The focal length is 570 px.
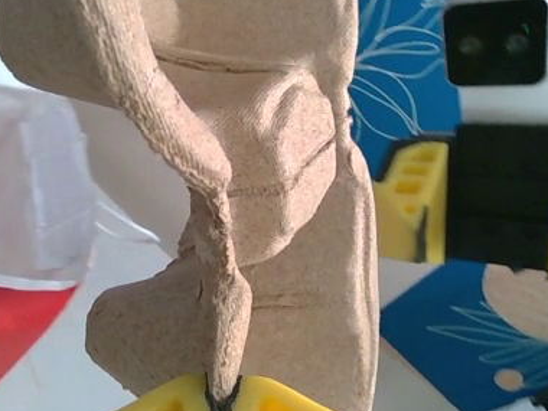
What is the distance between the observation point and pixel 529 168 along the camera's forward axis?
0.868ft

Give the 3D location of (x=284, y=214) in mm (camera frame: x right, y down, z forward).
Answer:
(2, 1, 100)

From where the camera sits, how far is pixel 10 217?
369 mm

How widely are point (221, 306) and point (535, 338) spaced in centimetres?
80.6

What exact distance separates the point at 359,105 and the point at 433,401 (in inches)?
18.03

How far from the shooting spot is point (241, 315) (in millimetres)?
91

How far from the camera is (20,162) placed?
412 millimetres

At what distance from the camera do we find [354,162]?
0.129m

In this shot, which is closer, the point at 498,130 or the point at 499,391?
the point at 498,130

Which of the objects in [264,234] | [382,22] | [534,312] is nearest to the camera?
[264,234]

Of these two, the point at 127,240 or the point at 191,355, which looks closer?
the point at 191,355

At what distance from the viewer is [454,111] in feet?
2.334

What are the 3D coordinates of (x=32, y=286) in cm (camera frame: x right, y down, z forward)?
(-13.7, 4.6, 31.0)

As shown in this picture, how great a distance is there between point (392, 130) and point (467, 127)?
18.59 inches

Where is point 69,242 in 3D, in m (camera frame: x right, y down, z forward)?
(-0.142, 0.026, 0.383)

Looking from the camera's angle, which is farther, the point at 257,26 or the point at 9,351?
the point at 9,351

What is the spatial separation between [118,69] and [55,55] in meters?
0.018

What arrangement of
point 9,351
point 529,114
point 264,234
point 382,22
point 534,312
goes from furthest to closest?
point 534,312
point 382,22
point 9,351
point 529,114
point 264,234

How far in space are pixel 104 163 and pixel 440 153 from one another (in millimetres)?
696

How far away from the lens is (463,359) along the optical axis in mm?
835

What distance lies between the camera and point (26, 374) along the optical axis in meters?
0.548

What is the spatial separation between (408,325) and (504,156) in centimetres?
60.6

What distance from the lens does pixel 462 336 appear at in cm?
82.1
